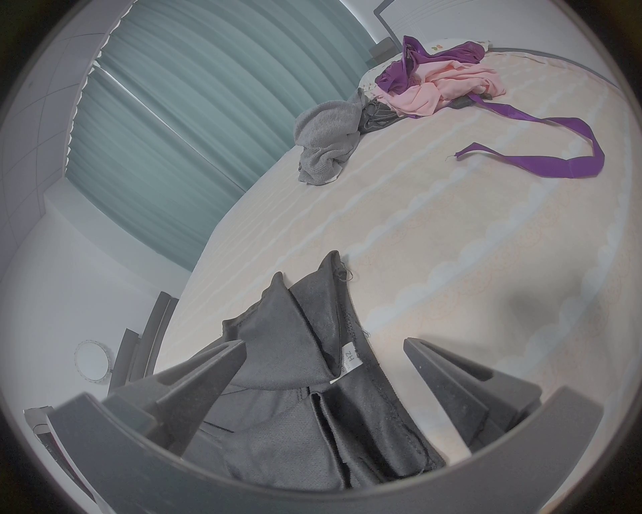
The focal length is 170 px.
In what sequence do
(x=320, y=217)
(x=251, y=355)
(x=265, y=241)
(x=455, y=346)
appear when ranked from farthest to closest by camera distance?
(x=265, y=241)
(x=320, y=217)
(x=251, y=355)
(x=455, y=346)

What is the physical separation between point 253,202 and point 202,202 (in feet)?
4.233

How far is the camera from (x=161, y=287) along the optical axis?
1.779 m

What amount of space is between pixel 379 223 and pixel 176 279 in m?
2.848

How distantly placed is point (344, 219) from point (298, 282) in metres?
0.100

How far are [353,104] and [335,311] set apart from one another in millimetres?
443

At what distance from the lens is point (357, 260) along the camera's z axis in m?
0.172

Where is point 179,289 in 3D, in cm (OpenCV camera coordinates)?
(-198.9, 45.3, 200.7)

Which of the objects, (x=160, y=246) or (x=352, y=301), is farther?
(x=160, y=246)

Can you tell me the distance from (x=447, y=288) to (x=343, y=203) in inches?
7.08

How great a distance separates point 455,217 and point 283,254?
0.233m

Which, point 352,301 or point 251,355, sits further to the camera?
point 251,355

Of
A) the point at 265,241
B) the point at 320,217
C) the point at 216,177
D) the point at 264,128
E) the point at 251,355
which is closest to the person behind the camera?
the point at 251,355

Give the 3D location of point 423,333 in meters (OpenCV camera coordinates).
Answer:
(0.068, 0.051, 0.100)

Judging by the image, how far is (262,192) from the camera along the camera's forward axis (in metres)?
0.709

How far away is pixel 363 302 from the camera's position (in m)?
0.143

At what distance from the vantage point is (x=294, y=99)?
1057mm

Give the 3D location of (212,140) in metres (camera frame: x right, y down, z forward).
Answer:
(-0.932, -1.011, 1.171)

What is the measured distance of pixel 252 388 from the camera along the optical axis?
6.23 inches

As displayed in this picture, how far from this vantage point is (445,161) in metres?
0.159

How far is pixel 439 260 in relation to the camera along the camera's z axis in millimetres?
117

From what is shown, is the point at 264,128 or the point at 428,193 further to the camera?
the point at 264,128

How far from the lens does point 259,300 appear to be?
24.8 centimetres
